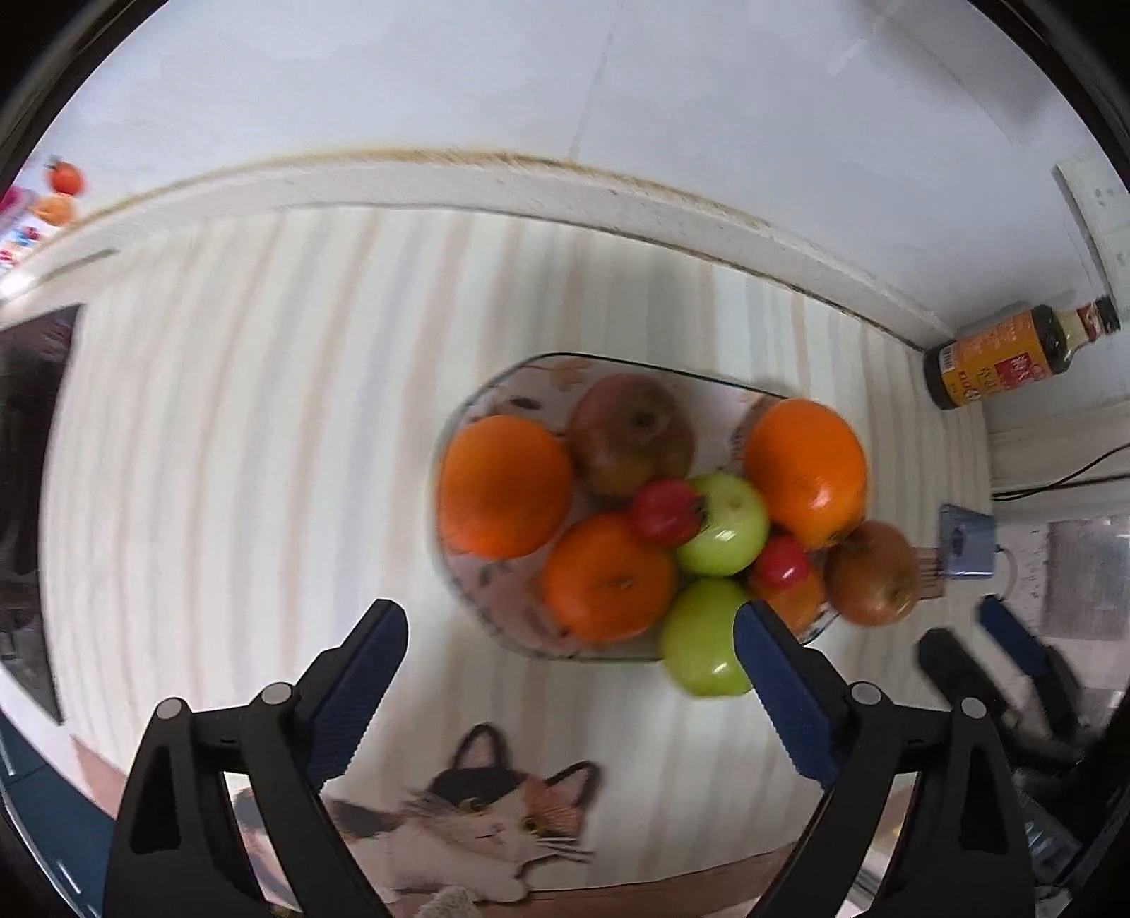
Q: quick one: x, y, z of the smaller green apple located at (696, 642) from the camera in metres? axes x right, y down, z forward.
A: (0.057, 0.072, 0.177)
